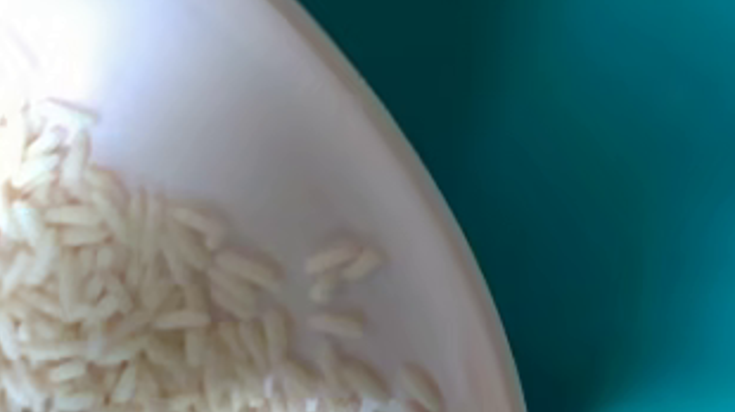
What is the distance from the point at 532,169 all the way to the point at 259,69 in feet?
0.103

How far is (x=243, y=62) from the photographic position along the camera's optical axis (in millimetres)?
78

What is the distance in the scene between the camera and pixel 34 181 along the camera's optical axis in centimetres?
8.1

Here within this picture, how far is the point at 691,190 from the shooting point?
0.275ft

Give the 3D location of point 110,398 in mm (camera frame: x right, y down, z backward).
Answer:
(-27, 21, -88)

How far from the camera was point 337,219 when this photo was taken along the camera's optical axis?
8.1 cm

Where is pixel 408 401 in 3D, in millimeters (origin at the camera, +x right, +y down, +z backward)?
(5, 22, -88)

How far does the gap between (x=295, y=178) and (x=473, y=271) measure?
2.1cm

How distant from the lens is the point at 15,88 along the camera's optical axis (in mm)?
79

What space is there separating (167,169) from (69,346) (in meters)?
0.021

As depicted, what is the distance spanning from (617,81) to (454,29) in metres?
0.019

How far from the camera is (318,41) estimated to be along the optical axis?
78mm

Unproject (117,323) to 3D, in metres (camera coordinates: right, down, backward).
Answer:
(-0.025, 0.012, -0.085)

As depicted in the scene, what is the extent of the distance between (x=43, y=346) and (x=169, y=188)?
0.021 meters

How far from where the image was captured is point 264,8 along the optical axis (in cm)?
7.5

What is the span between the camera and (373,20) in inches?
3.29

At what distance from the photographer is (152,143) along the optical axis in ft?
0.264

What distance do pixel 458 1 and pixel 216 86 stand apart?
26mm
